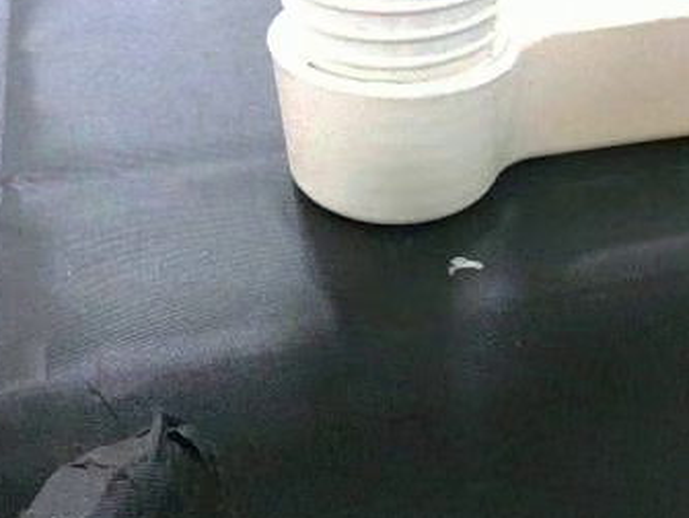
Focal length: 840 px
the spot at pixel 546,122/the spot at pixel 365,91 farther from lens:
the spot at pixel 546,122
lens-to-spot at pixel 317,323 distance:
18 cm
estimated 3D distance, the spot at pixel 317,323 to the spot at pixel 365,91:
5 cm
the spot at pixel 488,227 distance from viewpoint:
20 cm
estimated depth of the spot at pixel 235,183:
22 cm
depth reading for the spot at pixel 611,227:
20 cm
